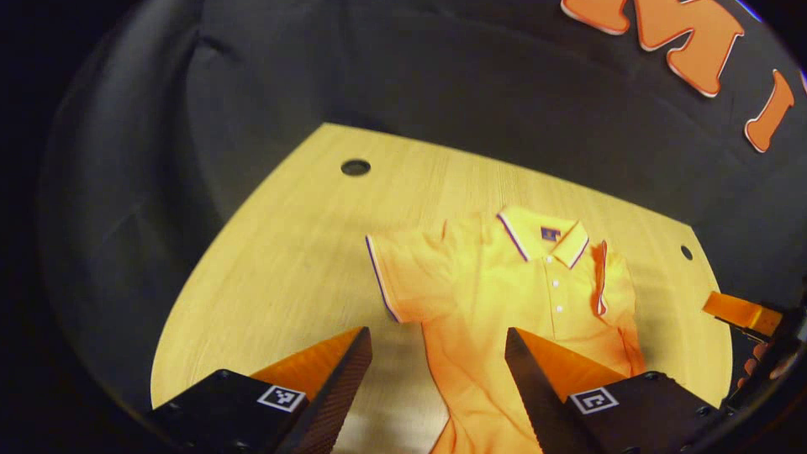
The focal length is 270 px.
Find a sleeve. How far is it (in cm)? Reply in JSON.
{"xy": [410, 252], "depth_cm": 37.0}
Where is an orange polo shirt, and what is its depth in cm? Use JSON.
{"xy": [500, 273], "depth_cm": 35.8}
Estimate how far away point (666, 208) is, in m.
0.560
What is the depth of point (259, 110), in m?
0.480
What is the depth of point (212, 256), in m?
0.286
